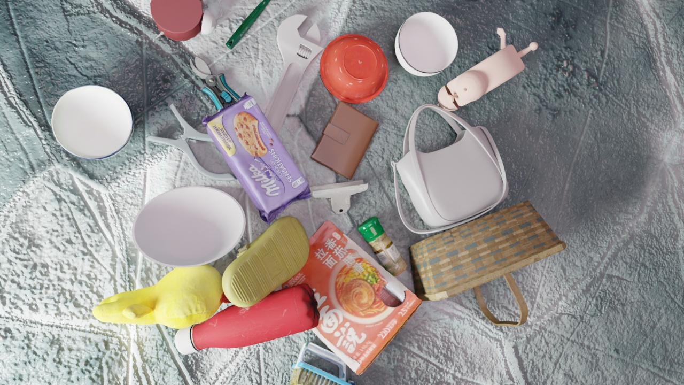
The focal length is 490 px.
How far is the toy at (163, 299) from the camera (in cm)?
76.2
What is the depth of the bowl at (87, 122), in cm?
78.9
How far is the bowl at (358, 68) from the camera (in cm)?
88.6
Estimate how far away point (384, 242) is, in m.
0.86
